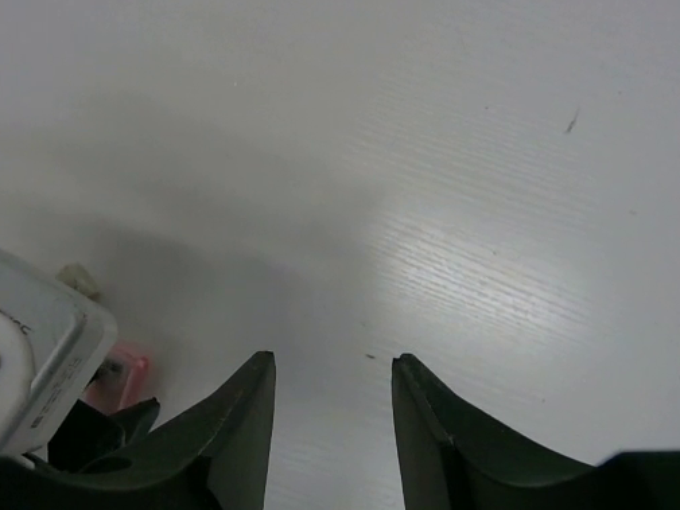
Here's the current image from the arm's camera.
The z-distance from the camera to the spot at pixel <661, 259> is 28.1 centimetres.
The real-world distance between the spot at pixel <661, 259> and the spot at pixel <420, 384> is approximately 22.9 centimetres.
The depth of the spot at pixel <159, 213> exceeds that of the spot at pixel <420, 384> by 17.1 centimetres.
